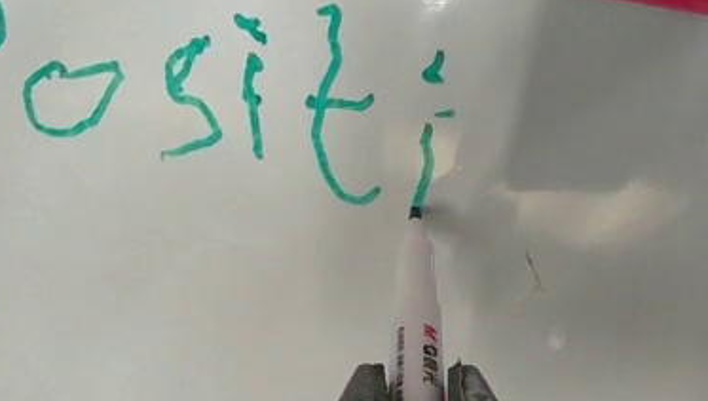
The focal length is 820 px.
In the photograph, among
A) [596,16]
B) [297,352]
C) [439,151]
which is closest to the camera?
[596,16]

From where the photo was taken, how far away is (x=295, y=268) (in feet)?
0.678

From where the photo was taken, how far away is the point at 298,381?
0.220 metres

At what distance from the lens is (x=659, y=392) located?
191 mm

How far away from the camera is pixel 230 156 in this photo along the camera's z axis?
199 millimetres

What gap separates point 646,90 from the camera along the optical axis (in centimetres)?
16.6

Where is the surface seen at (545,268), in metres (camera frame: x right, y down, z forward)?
(0.045, 0.016, 0.187)

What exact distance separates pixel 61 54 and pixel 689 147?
0.144 meters

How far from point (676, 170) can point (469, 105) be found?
4.6 centimetres

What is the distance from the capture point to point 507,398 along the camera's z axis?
8.01 inches

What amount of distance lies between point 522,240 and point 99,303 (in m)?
0.118

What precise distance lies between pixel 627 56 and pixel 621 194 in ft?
0.099

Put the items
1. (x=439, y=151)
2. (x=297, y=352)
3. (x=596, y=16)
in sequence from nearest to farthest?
(x=596, y=16) < (x=439, y=151) < (x=297, y=352)

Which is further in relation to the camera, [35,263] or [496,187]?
[35,263]

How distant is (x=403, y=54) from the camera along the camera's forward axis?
0.178 m

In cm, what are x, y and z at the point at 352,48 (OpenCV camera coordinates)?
(0.0, -3.2, 18.1)

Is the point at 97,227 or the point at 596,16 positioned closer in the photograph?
the point at 596,16

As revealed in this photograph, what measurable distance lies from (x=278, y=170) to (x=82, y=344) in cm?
8.7

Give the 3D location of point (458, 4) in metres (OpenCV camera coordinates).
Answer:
(0.022, -0.040, 0.170)

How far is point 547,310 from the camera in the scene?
19.1cm

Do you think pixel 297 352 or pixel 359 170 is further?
pixel 297 352

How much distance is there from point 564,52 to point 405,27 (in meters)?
0.034

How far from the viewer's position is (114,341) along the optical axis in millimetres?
233
